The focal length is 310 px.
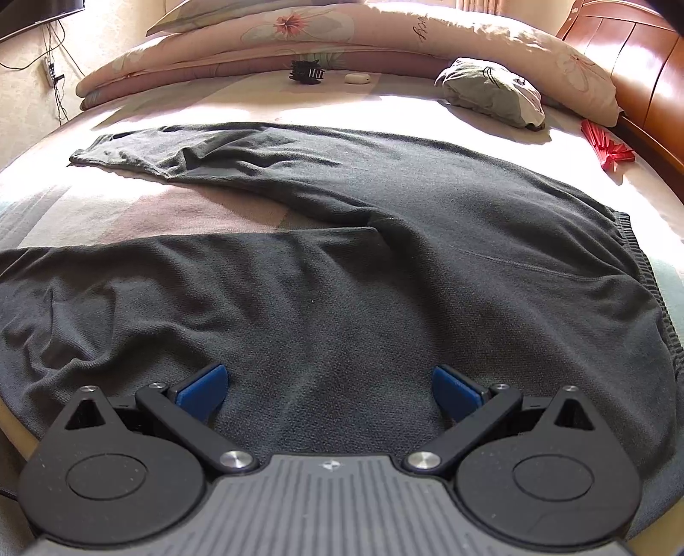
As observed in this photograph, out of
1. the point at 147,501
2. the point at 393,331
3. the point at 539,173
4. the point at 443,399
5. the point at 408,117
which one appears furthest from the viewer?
the point at 408,117

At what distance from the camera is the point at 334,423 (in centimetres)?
12.7

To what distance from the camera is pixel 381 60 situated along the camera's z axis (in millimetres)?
634

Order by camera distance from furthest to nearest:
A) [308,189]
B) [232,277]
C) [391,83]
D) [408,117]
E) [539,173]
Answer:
[391,83] > [408,117] > [539,173] > [308,189] > [232,277]

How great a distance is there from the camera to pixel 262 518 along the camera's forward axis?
41 mm

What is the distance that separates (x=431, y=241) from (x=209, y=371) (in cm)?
14.0

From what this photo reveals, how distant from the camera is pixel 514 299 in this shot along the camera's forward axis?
16.4cm

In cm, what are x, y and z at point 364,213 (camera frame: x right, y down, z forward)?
(2.2, -5.3, 20.4)

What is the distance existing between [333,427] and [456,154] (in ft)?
1.008

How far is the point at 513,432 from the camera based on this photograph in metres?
0.075

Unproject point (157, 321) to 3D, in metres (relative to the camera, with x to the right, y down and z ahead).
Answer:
(-0.099, 0.016, 0.163)

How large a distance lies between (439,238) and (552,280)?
0.284 ft

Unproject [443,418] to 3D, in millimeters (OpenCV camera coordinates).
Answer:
(50, 55, 129)

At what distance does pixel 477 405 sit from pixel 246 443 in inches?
3.74

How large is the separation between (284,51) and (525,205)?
0.780 meters

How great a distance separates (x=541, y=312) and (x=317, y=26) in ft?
2.635

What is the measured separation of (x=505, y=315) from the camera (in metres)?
0.155

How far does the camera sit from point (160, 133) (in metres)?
0.405

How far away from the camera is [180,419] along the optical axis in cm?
7.0

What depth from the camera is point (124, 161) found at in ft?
1.089

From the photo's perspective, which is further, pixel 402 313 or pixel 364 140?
pixel 364 140

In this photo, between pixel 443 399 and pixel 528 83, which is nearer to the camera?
pixel 443 399

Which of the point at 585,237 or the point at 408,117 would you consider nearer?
the point at 585,237
